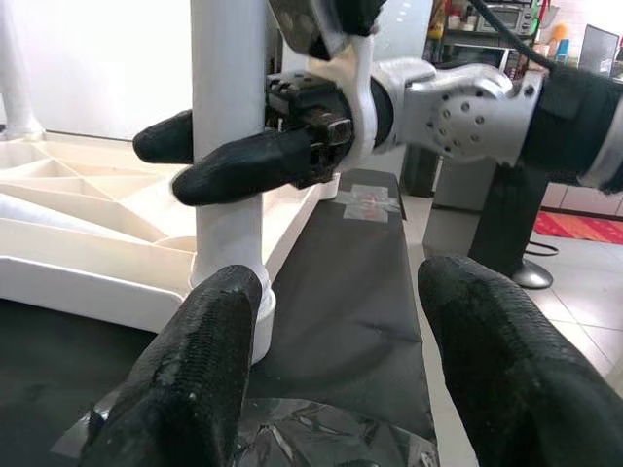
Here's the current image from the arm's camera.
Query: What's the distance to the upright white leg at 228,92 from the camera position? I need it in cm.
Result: 18.9 centimetres
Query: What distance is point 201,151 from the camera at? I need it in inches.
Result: 7.9 inches
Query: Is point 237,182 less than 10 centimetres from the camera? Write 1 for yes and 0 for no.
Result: 0
